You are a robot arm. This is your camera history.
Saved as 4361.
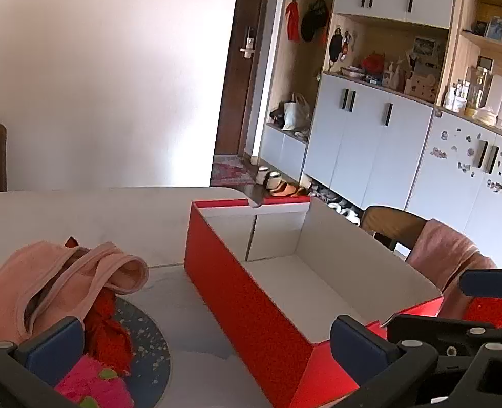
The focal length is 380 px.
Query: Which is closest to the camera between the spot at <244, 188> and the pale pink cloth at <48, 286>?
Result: the pale pink cloth at <48, 286>
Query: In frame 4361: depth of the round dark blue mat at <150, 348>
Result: 0.399 m
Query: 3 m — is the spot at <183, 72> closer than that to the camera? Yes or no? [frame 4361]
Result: yes
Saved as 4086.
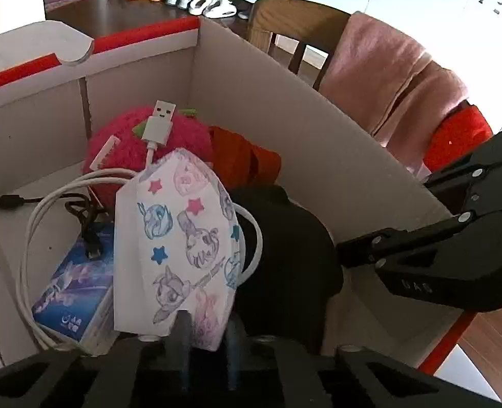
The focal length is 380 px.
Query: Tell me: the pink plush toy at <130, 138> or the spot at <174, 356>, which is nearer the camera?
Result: the spot at <174, 356>
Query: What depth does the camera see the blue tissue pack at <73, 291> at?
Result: 0.186 m
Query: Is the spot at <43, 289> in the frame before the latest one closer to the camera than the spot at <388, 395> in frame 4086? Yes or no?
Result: no
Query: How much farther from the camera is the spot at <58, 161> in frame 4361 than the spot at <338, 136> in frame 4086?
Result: 1.077 m
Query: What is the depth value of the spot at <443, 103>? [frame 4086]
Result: 0.505 m
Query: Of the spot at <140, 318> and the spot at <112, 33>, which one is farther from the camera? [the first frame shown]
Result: the spot at <112, 33>
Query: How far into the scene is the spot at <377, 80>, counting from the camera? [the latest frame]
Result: 0.564 m
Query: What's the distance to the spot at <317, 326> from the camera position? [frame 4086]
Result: 0.181 m
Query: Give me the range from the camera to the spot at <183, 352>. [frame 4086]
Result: 0.092 m
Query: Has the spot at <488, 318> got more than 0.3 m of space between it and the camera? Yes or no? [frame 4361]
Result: yes
